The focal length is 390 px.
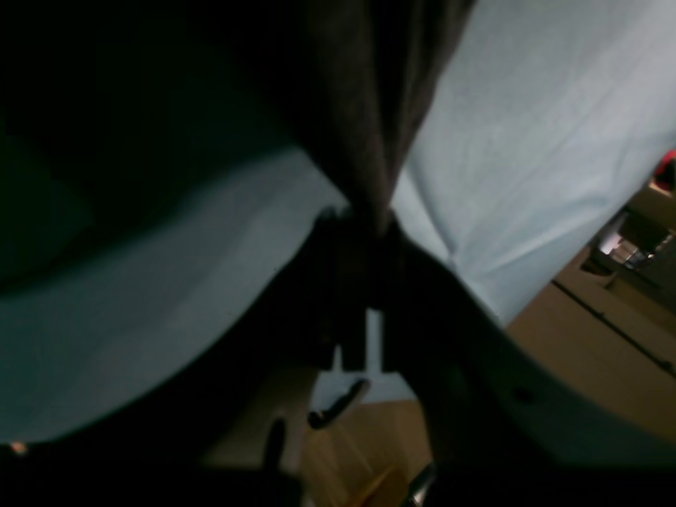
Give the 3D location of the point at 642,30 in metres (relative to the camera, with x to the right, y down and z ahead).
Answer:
(0.207, -0.152, 0.245)

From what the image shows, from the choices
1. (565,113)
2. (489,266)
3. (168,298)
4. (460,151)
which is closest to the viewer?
(168,298)

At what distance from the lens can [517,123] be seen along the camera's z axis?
0.22 metres

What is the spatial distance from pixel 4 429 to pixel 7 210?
0.09 meters

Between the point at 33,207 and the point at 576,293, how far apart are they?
7.566 feet

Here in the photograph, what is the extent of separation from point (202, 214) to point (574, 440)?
0.379 feet

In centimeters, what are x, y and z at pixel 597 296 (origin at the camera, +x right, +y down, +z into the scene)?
(136.3, 22.4, 191.9)

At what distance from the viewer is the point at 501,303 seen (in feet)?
1.80

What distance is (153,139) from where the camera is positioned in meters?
0.10

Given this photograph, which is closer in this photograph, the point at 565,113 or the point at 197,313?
the point at 197,313

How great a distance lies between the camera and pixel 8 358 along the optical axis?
0.393 feet

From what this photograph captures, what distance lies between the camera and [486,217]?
0.29 meters

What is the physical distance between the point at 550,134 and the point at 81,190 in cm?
27.7

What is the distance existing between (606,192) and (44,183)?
62.9 cm

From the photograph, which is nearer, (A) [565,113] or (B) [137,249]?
(B) [137,249]

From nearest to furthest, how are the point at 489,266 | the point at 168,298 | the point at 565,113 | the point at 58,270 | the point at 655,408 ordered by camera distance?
the point at 58,270, the point at 168,298, the point at 565,113, the point at 489,266, the point at 655,408

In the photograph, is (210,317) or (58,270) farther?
(210,317)

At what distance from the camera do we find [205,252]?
0.456 ft

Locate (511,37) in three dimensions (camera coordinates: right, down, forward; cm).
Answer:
(7.5, -9.3, 16.1)

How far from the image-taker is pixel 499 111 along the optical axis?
0.20 m

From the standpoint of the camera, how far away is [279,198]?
13.2cm

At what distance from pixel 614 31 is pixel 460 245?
164mm

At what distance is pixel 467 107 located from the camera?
0.576ft
